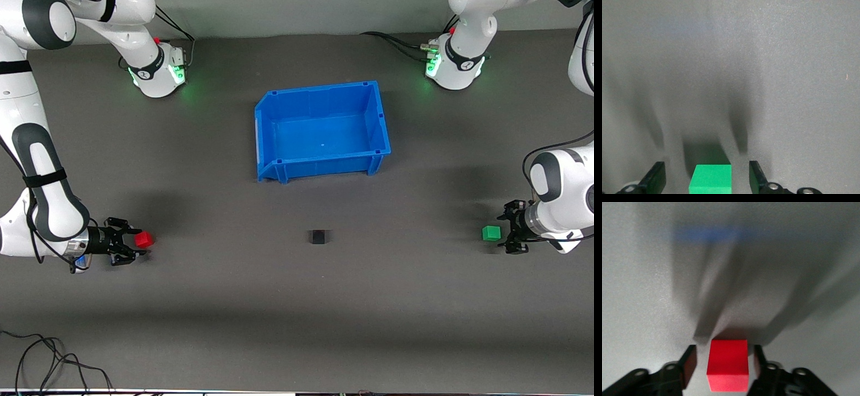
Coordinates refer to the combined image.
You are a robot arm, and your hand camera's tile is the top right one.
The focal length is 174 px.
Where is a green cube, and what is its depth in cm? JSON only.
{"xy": [710, 190], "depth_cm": 13.7}
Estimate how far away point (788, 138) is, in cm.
16.0
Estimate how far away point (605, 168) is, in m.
0.177
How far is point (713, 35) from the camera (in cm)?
14.4
